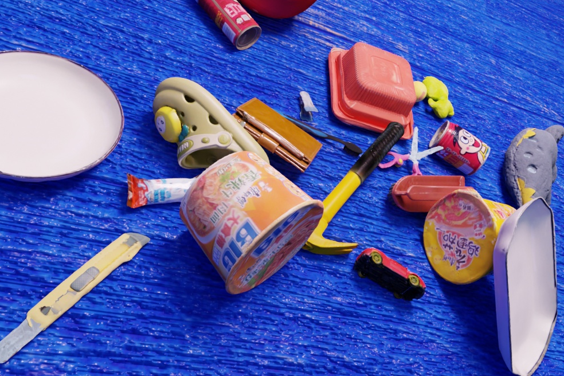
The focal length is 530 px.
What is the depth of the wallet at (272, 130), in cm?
77.7
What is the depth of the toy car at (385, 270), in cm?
73.8
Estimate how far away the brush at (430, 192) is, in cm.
84.7
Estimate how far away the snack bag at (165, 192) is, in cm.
66.5
